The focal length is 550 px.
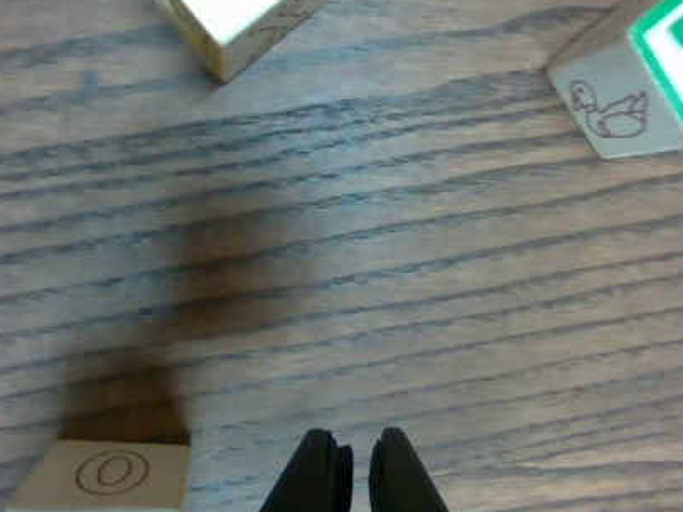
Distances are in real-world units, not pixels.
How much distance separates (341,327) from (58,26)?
9.2 cm

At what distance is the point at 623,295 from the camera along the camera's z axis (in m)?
0.15

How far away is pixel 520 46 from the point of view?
138mm

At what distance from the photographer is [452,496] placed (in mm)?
143

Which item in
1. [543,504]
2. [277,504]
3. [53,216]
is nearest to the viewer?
[277,504]

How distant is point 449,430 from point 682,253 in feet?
0.27

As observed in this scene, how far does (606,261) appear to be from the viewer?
14.7cm

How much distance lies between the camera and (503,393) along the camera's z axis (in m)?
0.14

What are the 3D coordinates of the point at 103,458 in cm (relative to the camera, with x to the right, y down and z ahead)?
(-5.1, 4.4, 11.6)

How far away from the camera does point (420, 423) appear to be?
140mm

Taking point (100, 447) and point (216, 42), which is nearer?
point (216, 42)

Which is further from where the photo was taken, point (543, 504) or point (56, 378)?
point (543, 504)

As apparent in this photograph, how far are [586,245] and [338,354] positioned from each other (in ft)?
0.24

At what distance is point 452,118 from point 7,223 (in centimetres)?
10.5

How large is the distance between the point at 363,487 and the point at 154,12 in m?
0.12

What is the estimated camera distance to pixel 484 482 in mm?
145

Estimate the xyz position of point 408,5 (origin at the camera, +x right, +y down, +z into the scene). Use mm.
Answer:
(16, -60, 132)

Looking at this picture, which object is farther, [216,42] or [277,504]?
[216,42]

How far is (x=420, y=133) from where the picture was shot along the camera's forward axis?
5.29 inches

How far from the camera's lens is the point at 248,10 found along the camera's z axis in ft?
0.32

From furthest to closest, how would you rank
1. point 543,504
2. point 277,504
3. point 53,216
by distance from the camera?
point 543,504 → point 53,216 → point 277,504

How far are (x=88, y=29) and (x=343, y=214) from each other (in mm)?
69

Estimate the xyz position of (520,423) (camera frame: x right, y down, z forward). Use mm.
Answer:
(48, 45, 146)
